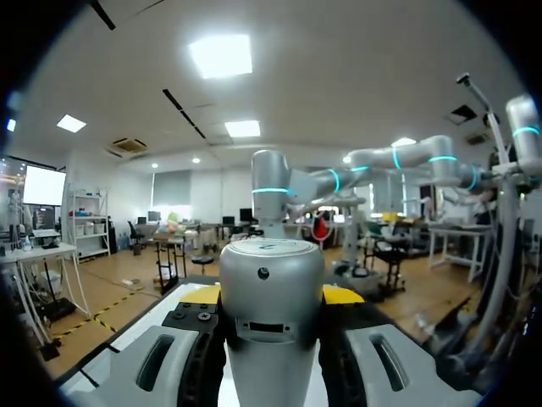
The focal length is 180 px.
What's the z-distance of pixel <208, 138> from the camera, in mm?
3401 mm
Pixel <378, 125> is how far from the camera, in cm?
273.3 cm
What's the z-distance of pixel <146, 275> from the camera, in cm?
231.6 cm
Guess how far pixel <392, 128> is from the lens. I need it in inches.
107.2 in
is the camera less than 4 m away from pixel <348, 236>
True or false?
true
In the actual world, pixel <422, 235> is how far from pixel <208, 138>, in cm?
559.9 cm
